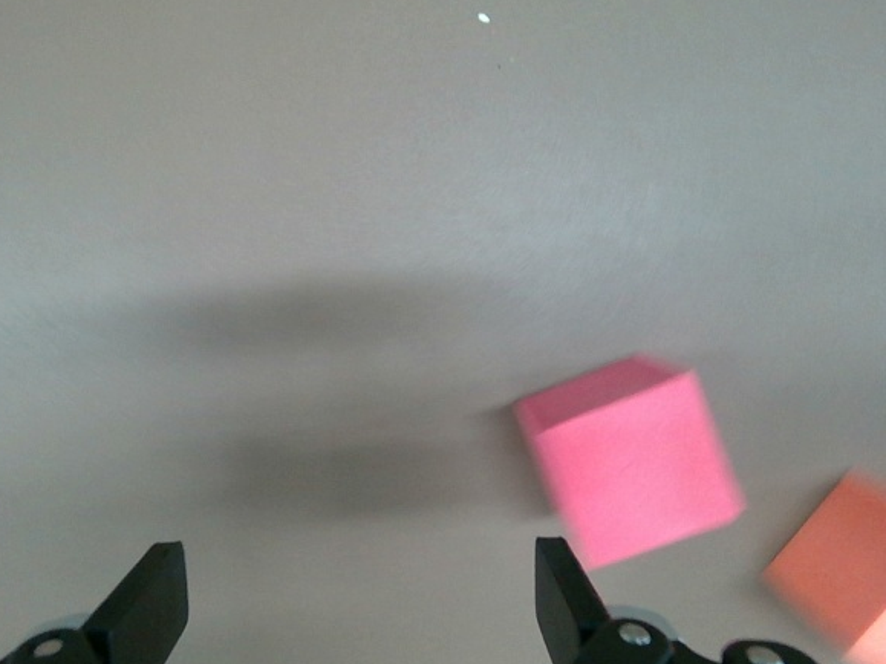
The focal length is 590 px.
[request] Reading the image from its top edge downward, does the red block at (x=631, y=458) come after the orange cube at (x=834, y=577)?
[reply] no
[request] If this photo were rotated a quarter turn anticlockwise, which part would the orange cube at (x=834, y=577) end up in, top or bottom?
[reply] top
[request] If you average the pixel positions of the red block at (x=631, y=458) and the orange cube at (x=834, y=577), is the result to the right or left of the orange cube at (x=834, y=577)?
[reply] left
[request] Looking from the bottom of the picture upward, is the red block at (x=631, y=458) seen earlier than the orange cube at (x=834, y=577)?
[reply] no
